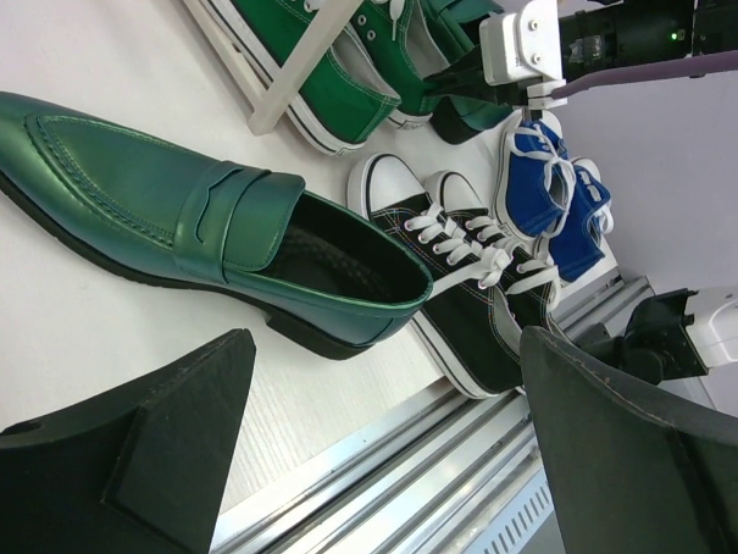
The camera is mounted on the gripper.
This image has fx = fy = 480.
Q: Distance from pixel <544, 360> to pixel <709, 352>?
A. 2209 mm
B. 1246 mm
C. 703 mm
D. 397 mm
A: D.
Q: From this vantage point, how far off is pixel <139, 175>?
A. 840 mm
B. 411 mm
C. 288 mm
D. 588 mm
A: C.
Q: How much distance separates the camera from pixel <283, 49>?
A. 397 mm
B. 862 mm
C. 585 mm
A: A.
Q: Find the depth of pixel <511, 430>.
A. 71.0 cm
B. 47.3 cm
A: B.
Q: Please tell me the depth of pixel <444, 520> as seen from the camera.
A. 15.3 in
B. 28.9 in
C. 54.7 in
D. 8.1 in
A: A.
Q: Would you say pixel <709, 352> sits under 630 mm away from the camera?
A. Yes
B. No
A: A.
